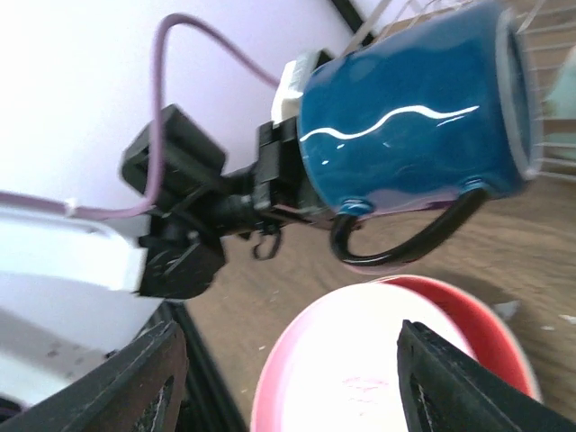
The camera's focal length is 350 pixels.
How far apart, point to point, are the spot at pixel (x=64, y=228) and the spot at pixel (x=442, y=223)?
a. 39 cm
b. 79 cm
c. 28 cm
d. 56 cm
c
Distance from camera: which is greater, the spot at pixel (x=469, y=400) or the spot at pixel (x=64, y=228)?
a. the spot at pixel (x=469, y=400)
b. the spot at pixel (x=64, y=228)
b
What's the distance to the spot at pixel (x=418, y=222) from the camera position?
a. 11 cm
b. 40 cm
c. 77 cm
d. 21 cm
b
Report the depth value at the spot at pixel (x=249, y=376).
a. 68 cm
b. 44 cm
b
Give me the depth of the spot at pixel (x=442, y=223).
a. 14 cm
b. 20 cm
a
